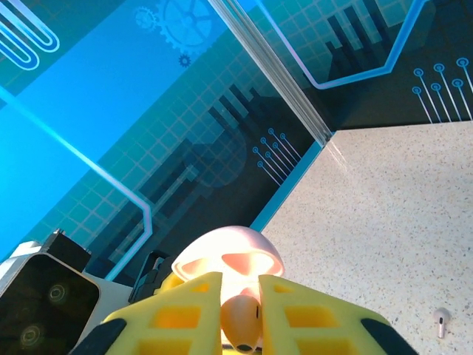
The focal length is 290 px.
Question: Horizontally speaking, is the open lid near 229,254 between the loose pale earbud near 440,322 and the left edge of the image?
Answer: Yes.

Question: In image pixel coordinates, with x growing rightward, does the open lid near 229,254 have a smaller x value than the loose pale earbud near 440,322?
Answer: Yes.

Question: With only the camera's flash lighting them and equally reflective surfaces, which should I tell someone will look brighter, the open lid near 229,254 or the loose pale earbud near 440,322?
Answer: The open lid.

